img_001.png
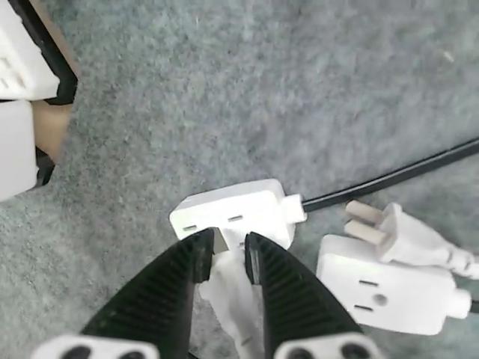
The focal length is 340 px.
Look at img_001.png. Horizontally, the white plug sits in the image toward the right.
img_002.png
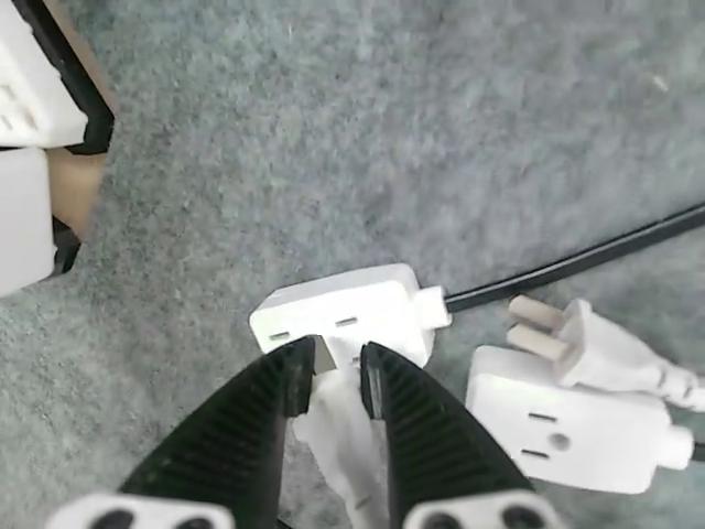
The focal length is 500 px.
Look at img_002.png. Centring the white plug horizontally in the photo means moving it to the left.
